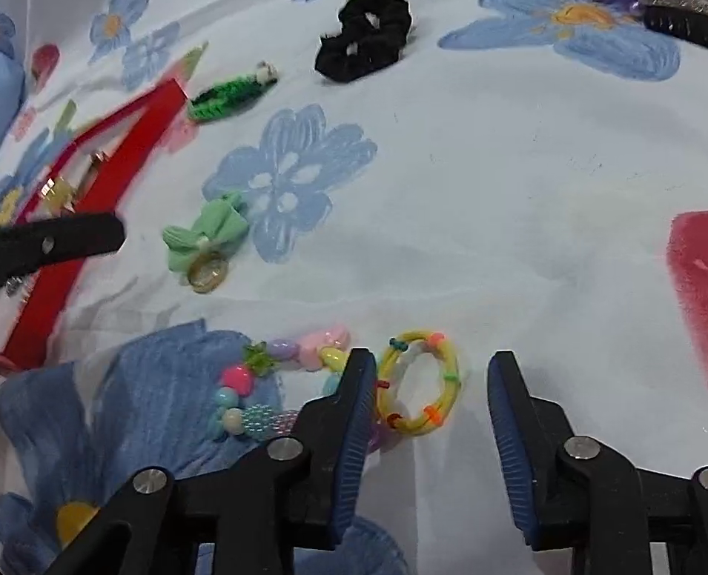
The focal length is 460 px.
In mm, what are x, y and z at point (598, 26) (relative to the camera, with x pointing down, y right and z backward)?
(-148, 135, -201)

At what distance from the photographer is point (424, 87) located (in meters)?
0.229

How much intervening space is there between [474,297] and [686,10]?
0.648 ft

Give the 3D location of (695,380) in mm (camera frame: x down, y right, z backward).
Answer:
(29, 94, -101)

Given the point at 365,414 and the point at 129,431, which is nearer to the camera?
the point at 365,414

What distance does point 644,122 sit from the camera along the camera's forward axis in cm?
15.6

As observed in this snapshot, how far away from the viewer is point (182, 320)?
0.215 metres

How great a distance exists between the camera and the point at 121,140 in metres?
0.327

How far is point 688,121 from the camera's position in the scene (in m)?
0.146

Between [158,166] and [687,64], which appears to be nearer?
[687,64]

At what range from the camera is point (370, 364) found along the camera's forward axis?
11.4 cm

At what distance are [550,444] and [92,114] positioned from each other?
651mm

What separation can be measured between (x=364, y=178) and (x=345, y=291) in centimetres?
6.4

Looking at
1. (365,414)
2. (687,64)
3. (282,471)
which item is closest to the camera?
(282,471)

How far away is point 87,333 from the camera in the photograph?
0.799 feet

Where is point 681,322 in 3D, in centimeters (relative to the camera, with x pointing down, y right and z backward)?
(1.3, 9.6, -11.0)

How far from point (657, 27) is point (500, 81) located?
10.1cm

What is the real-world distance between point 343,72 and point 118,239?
0.167 metres

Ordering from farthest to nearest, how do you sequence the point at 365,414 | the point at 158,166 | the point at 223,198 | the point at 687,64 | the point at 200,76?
the point at 200,76
the point at 158,166
the point at 223,198
the point at 687,64
the point at 365,414

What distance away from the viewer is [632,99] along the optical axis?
162 mm

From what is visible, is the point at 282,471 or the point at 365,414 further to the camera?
the point at 365,414

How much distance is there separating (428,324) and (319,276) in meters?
0.057

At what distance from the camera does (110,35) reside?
1.842 ft
